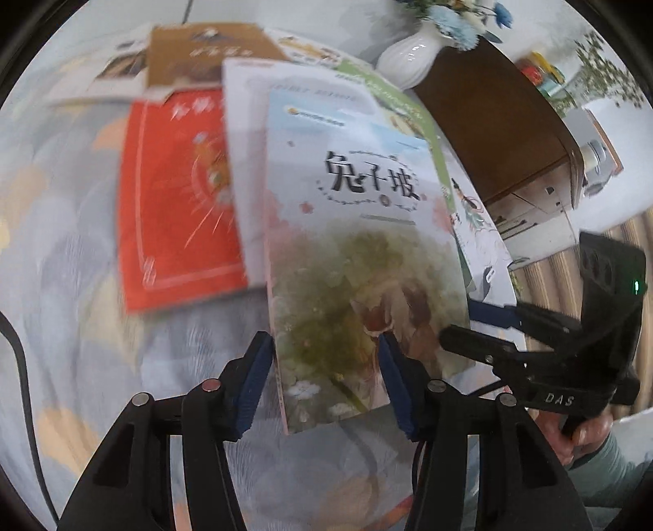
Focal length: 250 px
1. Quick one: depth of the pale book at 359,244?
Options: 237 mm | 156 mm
156 mm
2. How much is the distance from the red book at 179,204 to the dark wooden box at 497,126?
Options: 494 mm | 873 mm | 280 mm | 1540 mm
494 mm
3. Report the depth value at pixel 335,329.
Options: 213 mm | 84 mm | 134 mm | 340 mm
134 mm
